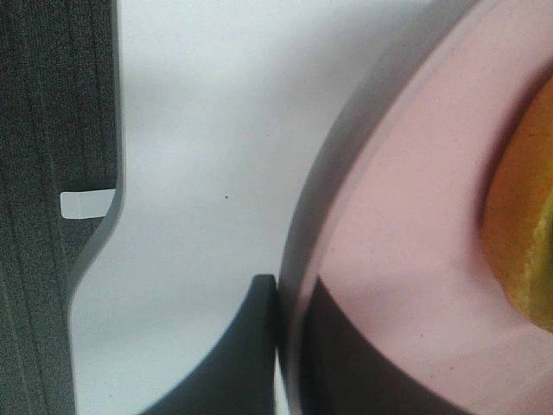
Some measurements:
From the camera's point of view, is pixel x=242, y=20 more than 9 centimetres away? yep
Between pixel x=172, y=187 and pixel x=47, y=309, which is nearer the lens? pixel x=172, y=187
Which has the lower depth value, pixel x=268, y=324 or pixel x=270, y=118? pixel x=268, y=324
Let me know the depth of pixel x=537, y=335. Use centimeters. 16.0 centimetres
Not the pixel distance, the real one: how far is pixel x=268, y=324 from pixel x=172, y=187, in centimeters? 10.3 centimetres
